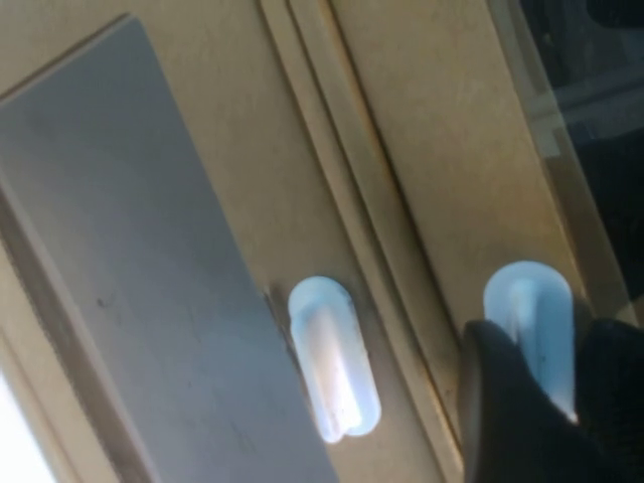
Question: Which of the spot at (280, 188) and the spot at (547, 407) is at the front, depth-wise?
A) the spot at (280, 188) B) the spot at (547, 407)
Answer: B

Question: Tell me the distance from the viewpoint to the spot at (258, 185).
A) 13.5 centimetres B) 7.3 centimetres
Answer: A

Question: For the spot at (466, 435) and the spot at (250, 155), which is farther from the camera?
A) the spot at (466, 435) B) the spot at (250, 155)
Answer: B

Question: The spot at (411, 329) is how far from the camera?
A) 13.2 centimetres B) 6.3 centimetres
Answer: A

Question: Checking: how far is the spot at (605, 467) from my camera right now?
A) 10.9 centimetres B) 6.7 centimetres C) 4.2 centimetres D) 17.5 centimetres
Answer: B

